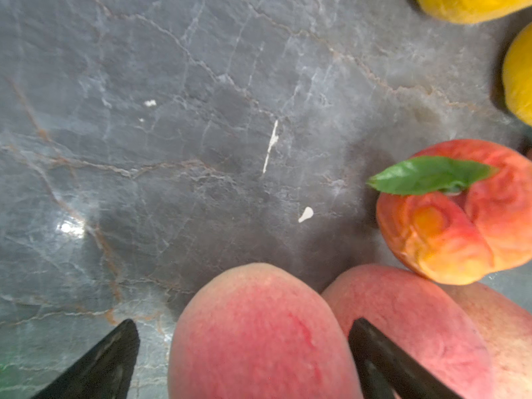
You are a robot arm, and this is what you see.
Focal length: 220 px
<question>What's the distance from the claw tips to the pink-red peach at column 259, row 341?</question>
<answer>25 mm.</answer>
